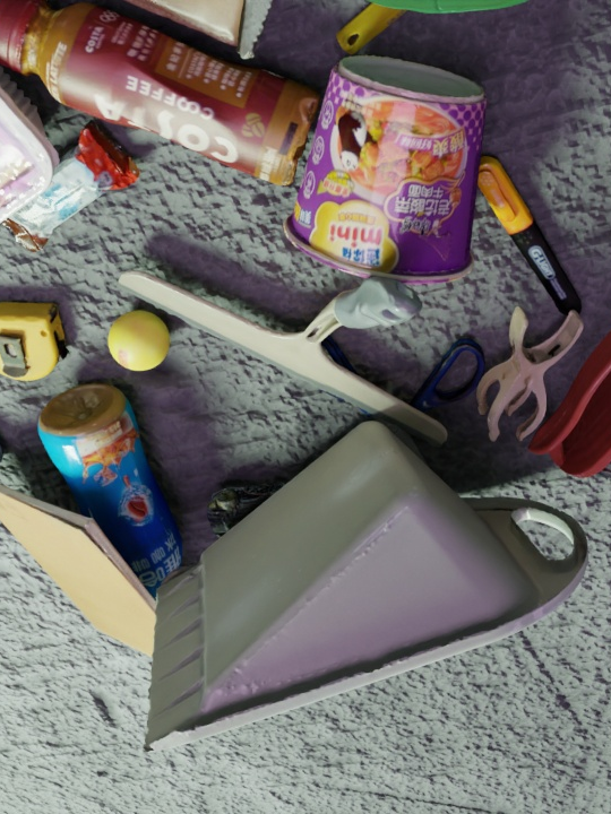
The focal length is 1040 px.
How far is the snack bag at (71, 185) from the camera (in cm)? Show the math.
Endpoints: (14, 238), (120, 145)
Physical span: about 8.6 cm
Apparent span = sqrt((120 - 14)^2 + (238 - 145)^2) = 141 px
Distance from the camera = focal length * physical span / apparent span = 1040 * 8.6 / 141 = 63.4 cm
